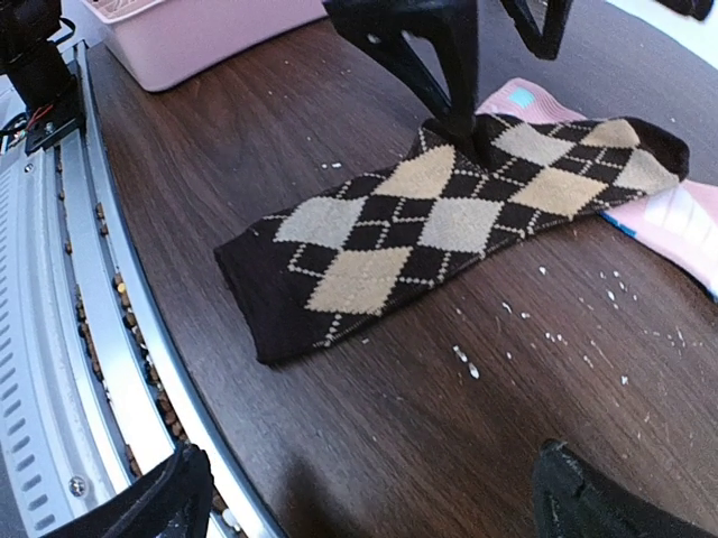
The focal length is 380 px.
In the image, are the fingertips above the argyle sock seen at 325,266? No.
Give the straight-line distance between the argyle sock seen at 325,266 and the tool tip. Close to 0.10 m.
